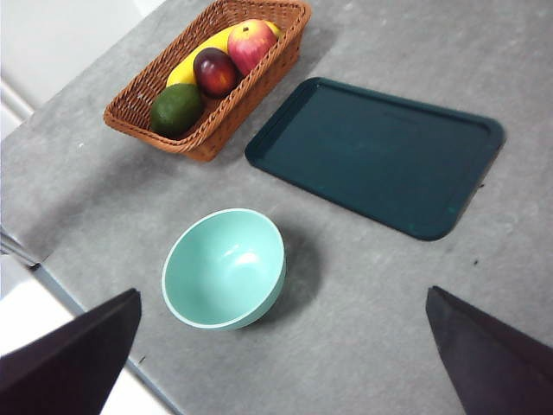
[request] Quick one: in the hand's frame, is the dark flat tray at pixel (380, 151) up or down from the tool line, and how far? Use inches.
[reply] 1.2 in down
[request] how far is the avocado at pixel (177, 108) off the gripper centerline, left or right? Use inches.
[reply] 5.5 in to the left
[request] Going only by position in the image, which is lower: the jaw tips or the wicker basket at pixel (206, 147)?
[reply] The jaw tips
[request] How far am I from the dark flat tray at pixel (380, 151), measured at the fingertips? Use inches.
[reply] 14.0 in
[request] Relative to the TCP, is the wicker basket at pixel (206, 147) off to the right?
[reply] No
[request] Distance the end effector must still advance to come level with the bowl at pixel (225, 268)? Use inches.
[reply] 10.0 in
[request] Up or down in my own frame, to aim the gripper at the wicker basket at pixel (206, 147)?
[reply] Down
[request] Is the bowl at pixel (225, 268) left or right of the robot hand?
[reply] Left
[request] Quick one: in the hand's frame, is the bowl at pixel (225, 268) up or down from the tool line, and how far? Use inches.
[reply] 5.4 in down
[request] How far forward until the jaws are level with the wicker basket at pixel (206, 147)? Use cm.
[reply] 38.6 cm
